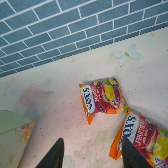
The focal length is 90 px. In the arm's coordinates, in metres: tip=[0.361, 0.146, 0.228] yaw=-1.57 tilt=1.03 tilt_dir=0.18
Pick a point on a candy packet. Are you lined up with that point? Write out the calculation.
Candy packet: pixel (148, 139)
Spot straight below the gripper: (110, 146)
Gap right in the picture ~ 0.088 m
Gap up in the picture ~ 0.011 m
Picture right, in the arm's axes = (cos(yaw), sin(yaw)) = (cos(-1.57), sin(-1.57)) = (0.001, -1.000)
Picture up, in the arm's axes = (-sin(yaw), cos(yaw)) = (1.000, 0.001)
Move = gap right * picture right + gap up * picture up = 0.088 * (0.001, -1.000) + 0.011 * (1.000, 0.001) = (0.011, -0.088) m
Target = tip + move = (0.361, 0.146) + (0.011, -0.088) = (0.372, 0.058) m
Distance to move = sqrt(0.011**2 + (-0.088)**2) = 0.089 m
Lined up (within 0.02 m)? 0.089 >= 0.02, so no
